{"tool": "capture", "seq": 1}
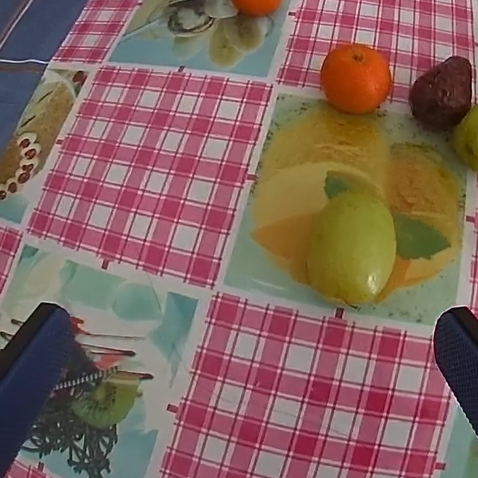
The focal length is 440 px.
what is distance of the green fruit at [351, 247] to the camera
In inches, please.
6.9

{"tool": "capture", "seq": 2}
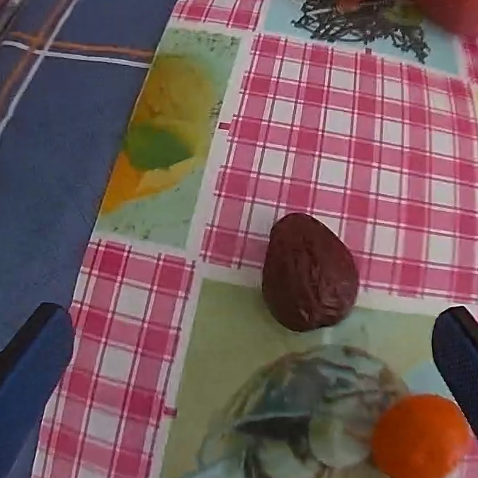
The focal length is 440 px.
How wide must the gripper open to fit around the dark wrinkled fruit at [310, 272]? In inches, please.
1.4

